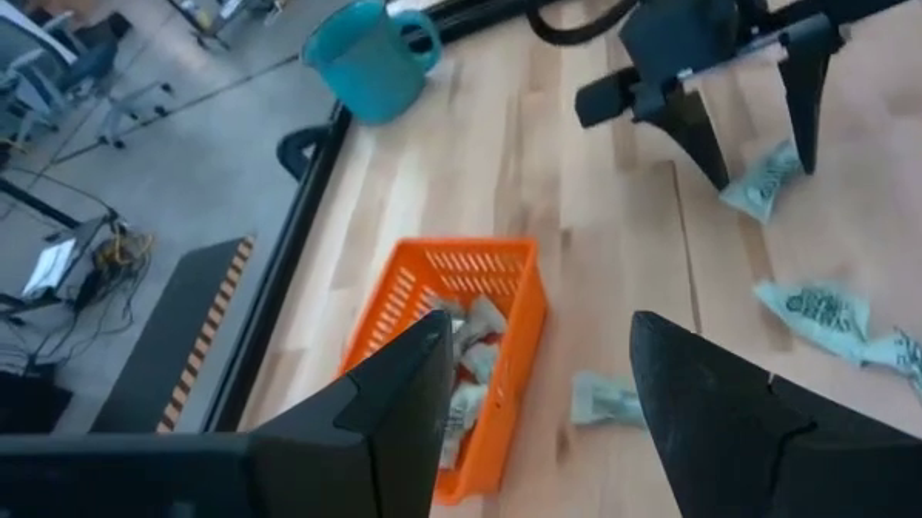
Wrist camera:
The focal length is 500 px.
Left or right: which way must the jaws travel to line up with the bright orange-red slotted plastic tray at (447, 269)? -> left
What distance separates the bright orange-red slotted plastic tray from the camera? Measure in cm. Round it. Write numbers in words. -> thirty-five centimetres
